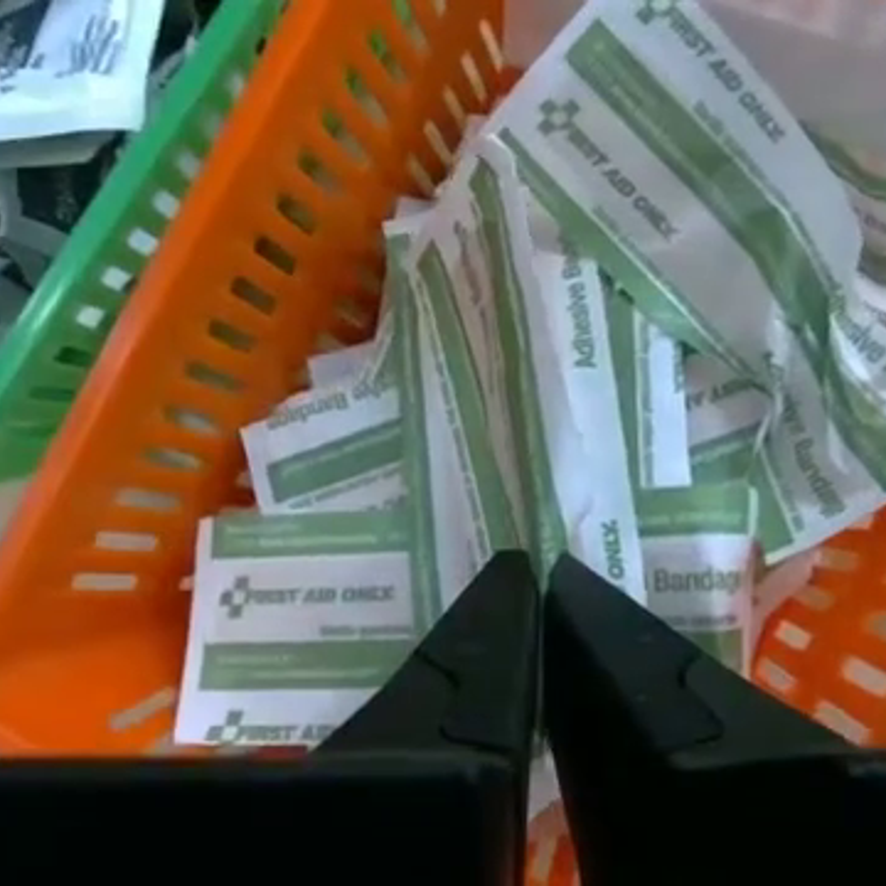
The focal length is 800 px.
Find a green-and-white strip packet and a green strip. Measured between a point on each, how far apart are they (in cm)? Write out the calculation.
Green-and-white strip packet: pixel (678, 173), depth ≈ 11.5 cm
Green strip: pixel (249, 537), depth ≈ 12.3 cm
Gap in the image plane ≈ 8.4 cm
Depth gap = 12.3 − 11.5 = 0.8 cm
Distance = √(gap in the image plane² + depth gap²) = √(8.4² + 0.8²) = 8.4 cm
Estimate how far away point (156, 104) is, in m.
0.120
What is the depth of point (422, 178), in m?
0.141
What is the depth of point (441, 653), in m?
0.074
